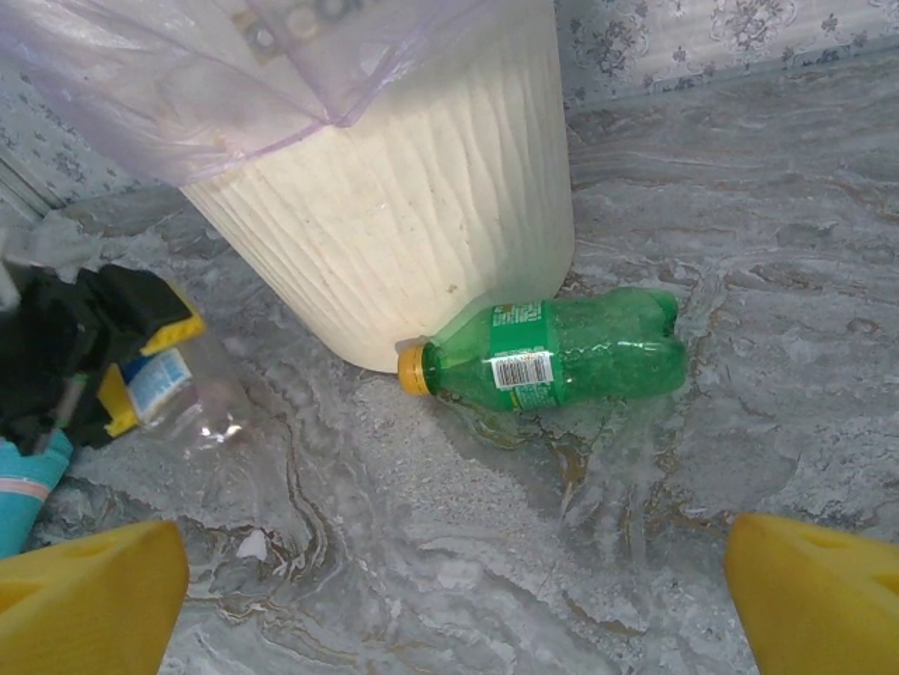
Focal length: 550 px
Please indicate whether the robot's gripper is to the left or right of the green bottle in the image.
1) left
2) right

1

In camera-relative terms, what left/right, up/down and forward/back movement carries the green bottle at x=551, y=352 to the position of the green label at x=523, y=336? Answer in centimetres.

Left by 1.4 centimetres, up by 0.8 centimetres, forward by 0.6 centimetres.

